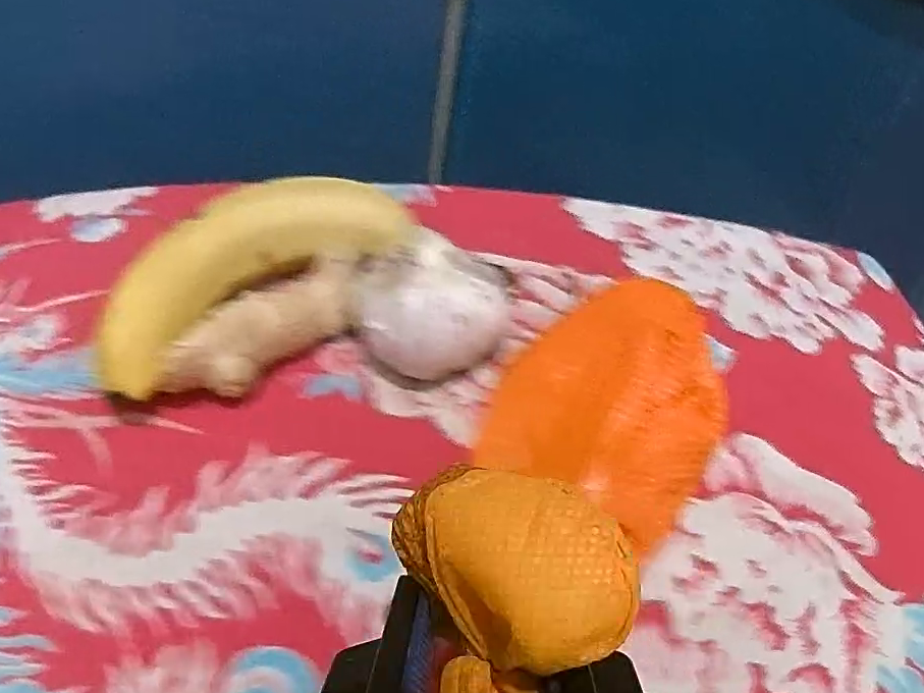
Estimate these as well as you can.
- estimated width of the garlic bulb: 5.4 cm
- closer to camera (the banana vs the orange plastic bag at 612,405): the orange plastic bag
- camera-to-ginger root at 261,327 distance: 20.0 cm
